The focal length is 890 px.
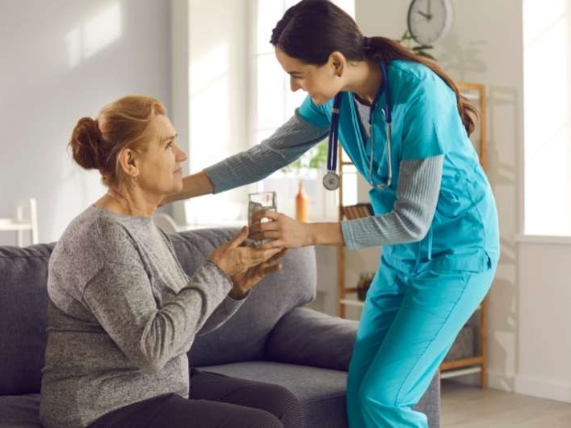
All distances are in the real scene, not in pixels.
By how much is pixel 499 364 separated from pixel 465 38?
1560mm

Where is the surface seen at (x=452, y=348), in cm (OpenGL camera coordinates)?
(78, -62, -413)

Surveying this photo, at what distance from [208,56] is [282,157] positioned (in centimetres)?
376

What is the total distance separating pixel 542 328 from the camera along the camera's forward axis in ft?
13.1

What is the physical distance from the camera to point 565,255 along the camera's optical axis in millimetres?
3886

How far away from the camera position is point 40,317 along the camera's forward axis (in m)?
2.30

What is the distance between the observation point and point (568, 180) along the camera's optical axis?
4182 mm

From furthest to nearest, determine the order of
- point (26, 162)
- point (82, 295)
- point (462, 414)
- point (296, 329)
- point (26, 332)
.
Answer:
point (26, 162) > point (462, 414) > point (296, 329) > point (26, 332) > point (82, 295)

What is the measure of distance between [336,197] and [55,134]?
1.82 metres

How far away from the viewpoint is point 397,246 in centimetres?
204

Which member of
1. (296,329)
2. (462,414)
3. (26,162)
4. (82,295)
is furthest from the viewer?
(26,162)

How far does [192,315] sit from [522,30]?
108 inches

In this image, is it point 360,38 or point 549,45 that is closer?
point 360,38

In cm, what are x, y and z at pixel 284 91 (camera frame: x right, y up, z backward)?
(-1, 80, -576)

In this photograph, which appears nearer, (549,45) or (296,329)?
(296,329)

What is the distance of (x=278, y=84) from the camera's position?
19.1 ft

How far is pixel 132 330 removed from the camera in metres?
1.69

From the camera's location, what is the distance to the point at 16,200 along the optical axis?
5392 millimetres

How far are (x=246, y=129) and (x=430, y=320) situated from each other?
4.32 m

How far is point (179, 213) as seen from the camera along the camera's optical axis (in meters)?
6.01

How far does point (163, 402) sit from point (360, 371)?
0.50 m

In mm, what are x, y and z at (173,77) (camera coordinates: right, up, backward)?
(-767, 938, -6089)

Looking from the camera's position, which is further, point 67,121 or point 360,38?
point 67,121
